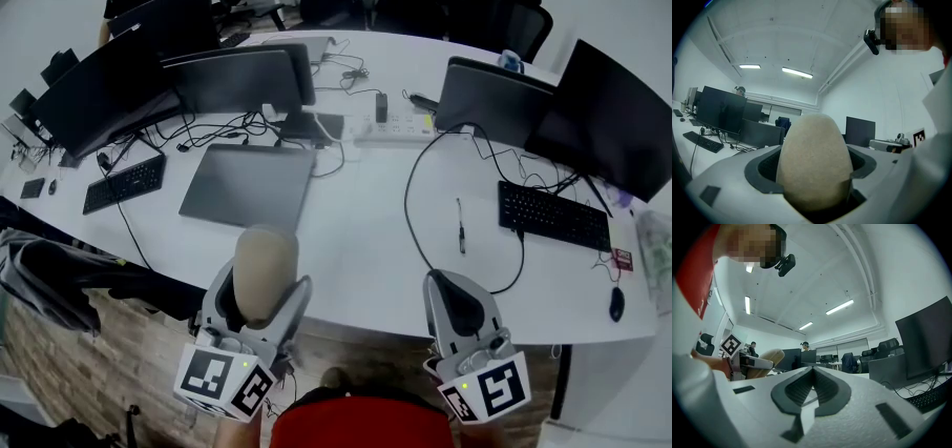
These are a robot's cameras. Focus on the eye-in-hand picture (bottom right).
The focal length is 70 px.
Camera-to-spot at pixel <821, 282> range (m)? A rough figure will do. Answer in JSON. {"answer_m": 1.9}
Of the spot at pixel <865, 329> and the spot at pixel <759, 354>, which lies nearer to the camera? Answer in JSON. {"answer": "spot at pixel <865, 329>"}
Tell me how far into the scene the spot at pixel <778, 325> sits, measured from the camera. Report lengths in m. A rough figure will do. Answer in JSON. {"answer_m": 4.4}
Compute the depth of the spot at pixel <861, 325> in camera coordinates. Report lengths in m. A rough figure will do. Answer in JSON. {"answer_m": 2.7}
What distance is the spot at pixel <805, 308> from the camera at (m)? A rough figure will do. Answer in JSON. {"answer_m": 3.2}
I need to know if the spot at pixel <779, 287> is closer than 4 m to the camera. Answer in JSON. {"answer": true}
